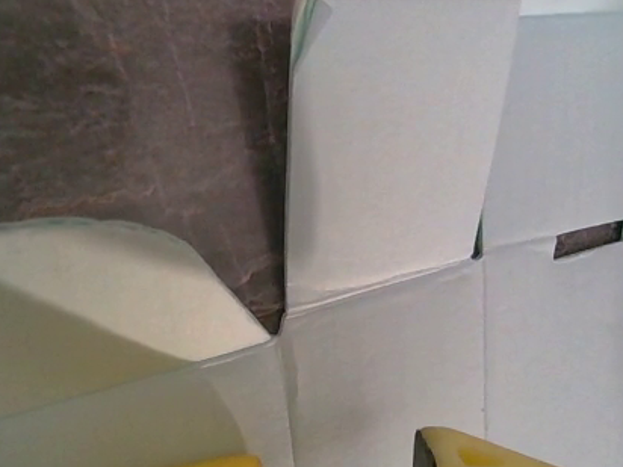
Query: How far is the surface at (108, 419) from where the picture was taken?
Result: 8.3 cm
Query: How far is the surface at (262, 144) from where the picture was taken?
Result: 8.5 cm
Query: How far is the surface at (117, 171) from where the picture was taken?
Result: 7.7 cm
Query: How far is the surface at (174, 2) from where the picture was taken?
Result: 7.6 cm
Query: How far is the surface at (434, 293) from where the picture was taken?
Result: 10.3 cm
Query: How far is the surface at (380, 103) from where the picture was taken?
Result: 8.1 cm
